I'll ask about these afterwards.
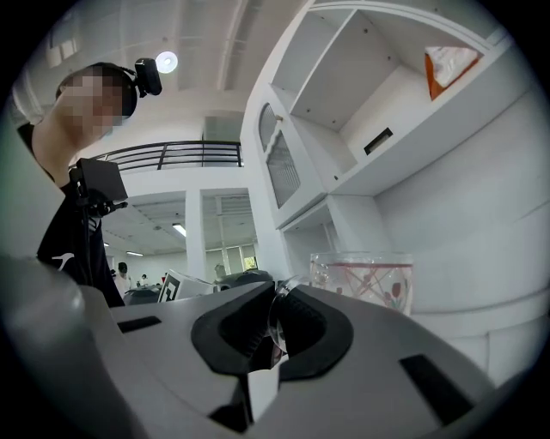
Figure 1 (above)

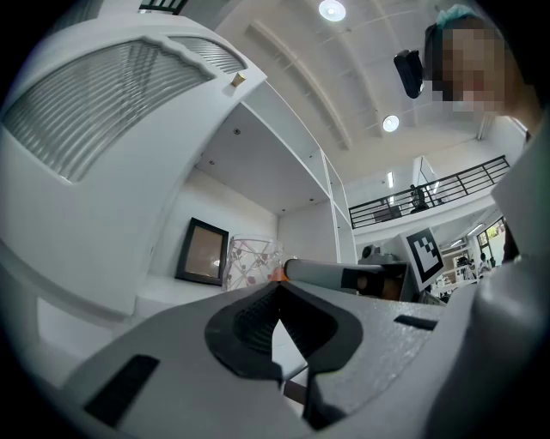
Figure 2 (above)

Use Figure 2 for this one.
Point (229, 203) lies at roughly four hundred eleven millimetres from the camera.
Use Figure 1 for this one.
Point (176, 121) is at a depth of two thousand three hundred fifty-nine millimetres.
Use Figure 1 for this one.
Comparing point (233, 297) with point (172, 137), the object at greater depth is point (172, 137).
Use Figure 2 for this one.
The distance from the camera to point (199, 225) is three hundred seven millimetres.
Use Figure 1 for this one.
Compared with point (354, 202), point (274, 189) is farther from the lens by two hundred twenty-one millimetres.
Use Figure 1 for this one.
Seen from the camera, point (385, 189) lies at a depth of three hundred thirty-four millimetres.
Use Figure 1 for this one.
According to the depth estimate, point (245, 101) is two thousand eight hundred nineteen millimetres from the camera.
